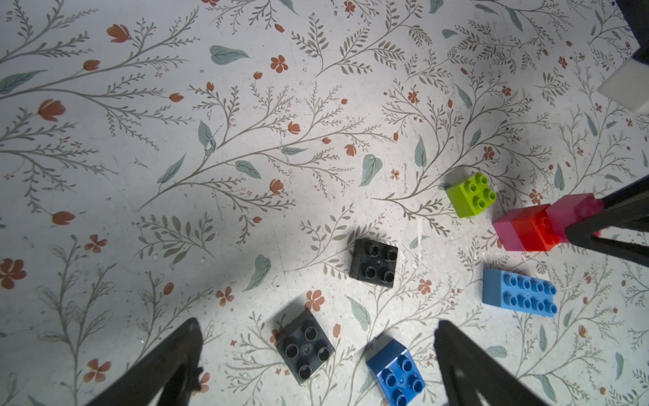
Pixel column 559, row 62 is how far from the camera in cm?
about 31.9 centimeters

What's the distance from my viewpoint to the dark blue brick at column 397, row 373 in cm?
about 17.2 centimeters

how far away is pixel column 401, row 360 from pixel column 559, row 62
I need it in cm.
about 42.9 centimeters

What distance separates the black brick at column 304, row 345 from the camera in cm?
about 15.9 centimeters

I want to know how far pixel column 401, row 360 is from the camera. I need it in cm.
about 17.3 centimeters

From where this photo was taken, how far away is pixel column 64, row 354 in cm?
about 14.2 centimeters

